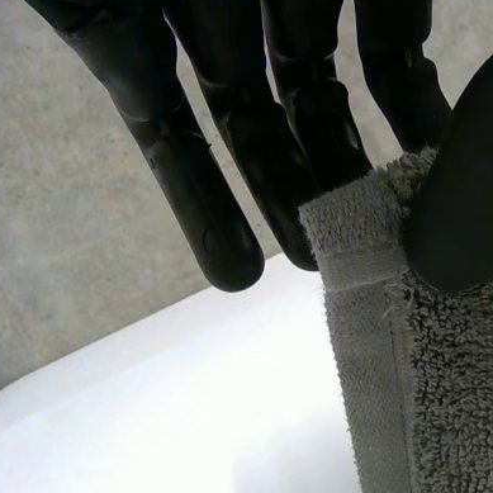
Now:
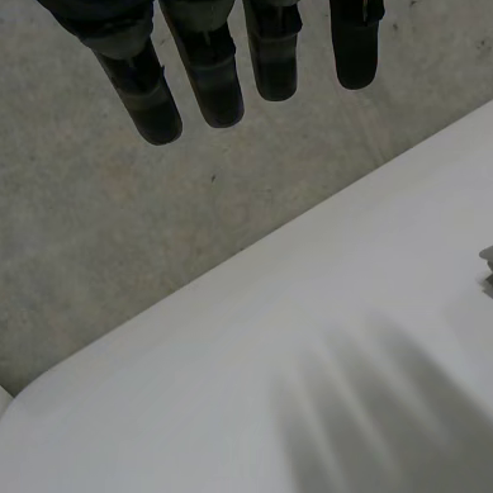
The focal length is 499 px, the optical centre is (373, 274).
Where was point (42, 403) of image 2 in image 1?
[14, 410]
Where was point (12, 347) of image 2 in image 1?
out of view
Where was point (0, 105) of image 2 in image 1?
[14, 122]
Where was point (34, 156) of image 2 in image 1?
[39, 171]
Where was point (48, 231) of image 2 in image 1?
[42, 243]
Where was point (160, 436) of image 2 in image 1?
[138, 449]
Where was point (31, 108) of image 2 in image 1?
[43, 127]
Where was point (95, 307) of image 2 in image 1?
[77, 320]
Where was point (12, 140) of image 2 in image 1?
[20, 154]
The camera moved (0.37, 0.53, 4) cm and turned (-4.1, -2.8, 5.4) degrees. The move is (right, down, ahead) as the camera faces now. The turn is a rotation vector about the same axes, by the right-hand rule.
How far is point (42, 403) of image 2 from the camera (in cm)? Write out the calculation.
Match in image 1: (14, 410)
Lens distortion: small
Corrected for the turn = (14, 410) rotated by (4.1, 2.8, -5.4) degrees = (68, 399)
Parallax in x = 68 − 42 = 26 px
Pixels from centre = 68 − 373 = -305 px
Depth = (focal length × move right − pixels from centre × move ahead) ÷ parallax = (499 × 0.37 − (-305) × 4) ÷ 26 = (184.63 − (-1220)) ÷ 26 = 1404.63 ÷ 26 = 54.0 cm
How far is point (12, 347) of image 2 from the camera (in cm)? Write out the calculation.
Match in image 1: out of view, so can't triangulate
Estimated depth ≈ 61.0 cm
